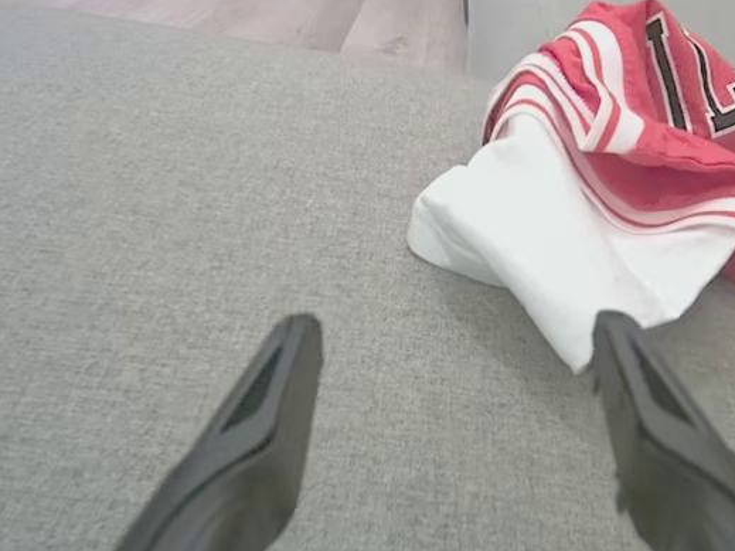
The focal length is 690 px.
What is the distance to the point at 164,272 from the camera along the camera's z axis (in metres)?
0.234

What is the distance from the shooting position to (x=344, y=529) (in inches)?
6.73

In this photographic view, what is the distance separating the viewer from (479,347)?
0.219 m

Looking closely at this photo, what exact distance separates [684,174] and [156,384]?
0.608 ft

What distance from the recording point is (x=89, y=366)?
0.663ft

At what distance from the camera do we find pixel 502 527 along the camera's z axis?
0.567 ft

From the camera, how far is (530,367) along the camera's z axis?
214 millimetres

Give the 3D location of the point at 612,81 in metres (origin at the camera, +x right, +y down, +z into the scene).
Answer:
(0.099, -0.078, 0.269)

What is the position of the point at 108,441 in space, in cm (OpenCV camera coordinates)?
(-6.5, 4.2, 18.4)

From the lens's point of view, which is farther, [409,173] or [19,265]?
[409,173]

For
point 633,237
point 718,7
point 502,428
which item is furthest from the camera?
point 718,7

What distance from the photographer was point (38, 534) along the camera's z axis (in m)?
0.166

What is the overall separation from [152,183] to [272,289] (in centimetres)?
7.8

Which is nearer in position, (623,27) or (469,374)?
(469,374)

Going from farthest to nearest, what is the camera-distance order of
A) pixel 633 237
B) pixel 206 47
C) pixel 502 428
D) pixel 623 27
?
pixel 206 47
pixel 623 27
pixel 633 237
pixel 502 428

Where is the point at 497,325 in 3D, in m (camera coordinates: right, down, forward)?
(0.044, 0.017, 0.227)

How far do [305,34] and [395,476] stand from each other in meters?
1.487

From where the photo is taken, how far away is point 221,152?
0.983ft

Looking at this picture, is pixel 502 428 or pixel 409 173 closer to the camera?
pixel 502 428

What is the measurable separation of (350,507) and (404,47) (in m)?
1.522

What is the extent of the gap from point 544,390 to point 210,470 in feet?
0.488

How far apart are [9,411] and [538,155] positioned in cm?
17.2

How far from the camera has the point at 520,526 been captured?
17.4 centimetres
